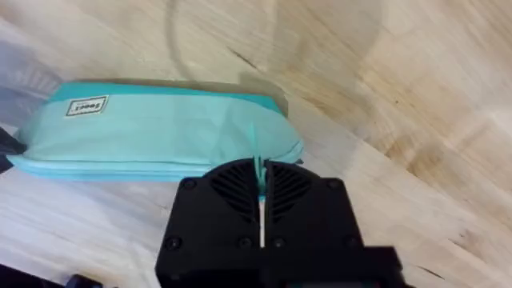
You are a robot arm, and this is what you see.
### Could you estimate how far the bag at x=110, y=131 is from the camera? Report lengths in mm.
~227 millimetres.

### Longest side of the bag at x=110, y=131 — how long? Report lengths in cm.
~22.4 centimetres.

